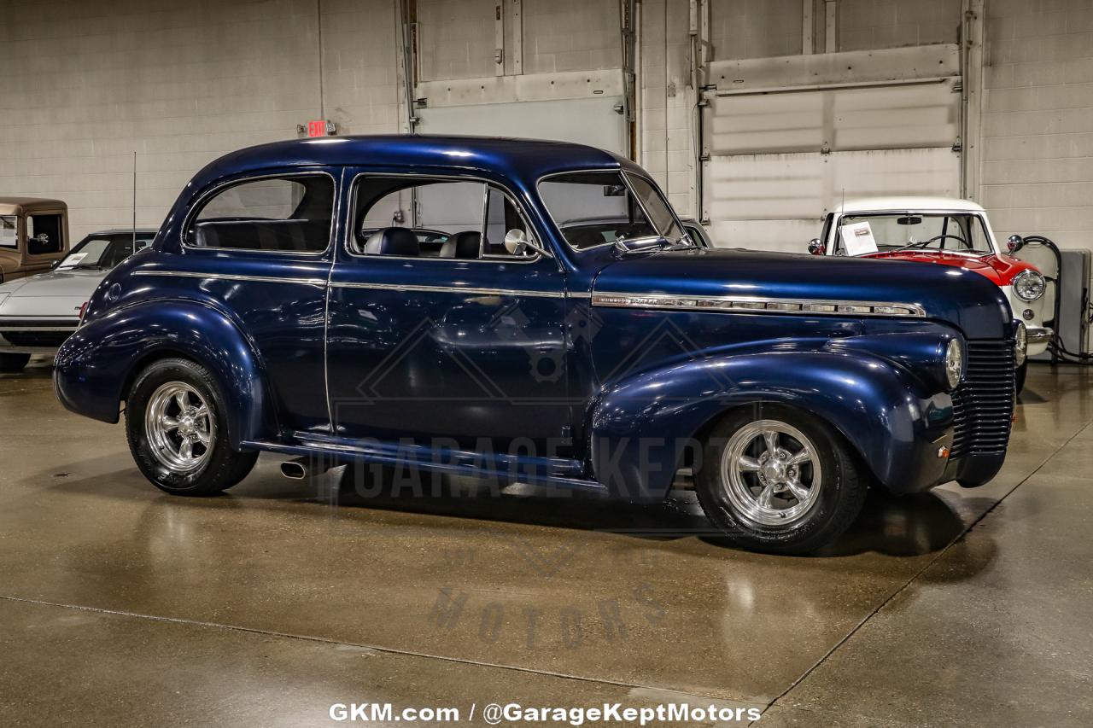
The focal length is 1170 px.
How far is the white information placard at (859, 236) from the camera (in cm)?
752.0
